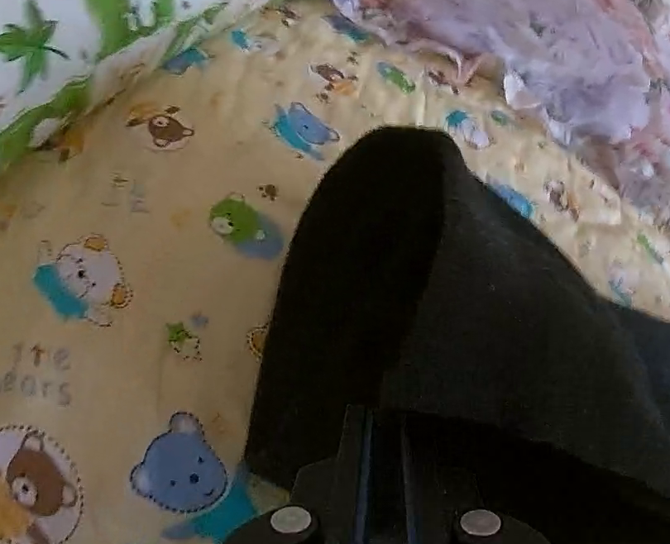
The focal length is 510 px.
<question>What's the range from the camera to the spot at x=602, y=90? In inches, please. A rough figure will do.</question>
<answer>Depth: 14in.</answer>
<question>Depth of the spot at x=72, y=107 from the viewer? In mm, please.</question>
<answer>About 152mm.</answer>
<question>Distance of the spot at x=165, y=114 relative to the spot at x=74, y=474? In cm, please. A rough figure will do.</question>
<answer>Just about 15cm.</answer>
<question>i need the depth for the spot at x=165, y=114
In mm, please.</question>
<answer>It's about 206mm away.</answer>
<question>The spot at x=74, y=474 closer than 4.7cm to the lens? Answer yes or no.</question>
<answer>No</answer>
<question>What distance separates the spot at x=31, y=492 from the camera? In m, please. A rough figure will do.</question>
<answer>It's about 0.10m away.</answer>
